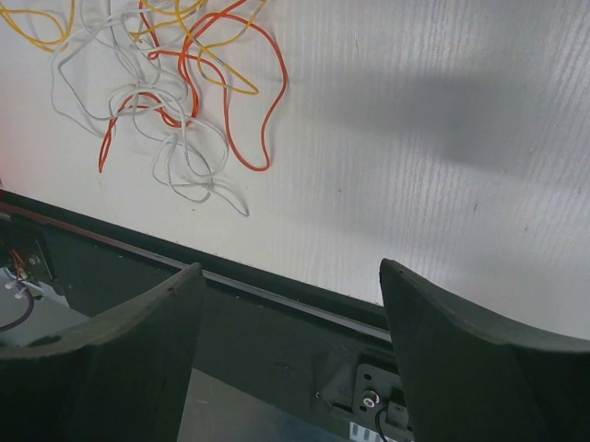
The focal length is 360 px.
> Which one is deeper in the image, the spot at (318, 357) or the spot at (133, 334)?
The spot at (318, 357).
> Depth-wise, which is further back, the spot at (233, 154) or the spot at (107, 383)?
The spot at (233, 154).
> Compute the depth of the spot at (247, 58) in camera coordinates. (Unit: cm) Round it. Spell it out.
Twenty-two centimetres.
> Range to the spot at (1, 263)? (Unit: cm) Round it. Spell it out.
Forty-eight centimetres.
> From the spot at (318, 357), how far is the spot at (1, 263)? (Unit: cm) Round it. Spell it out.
Forty-six centimetres.
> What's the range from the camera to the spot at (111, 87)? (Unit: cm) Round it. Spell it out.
Twenty-eight centimetres.
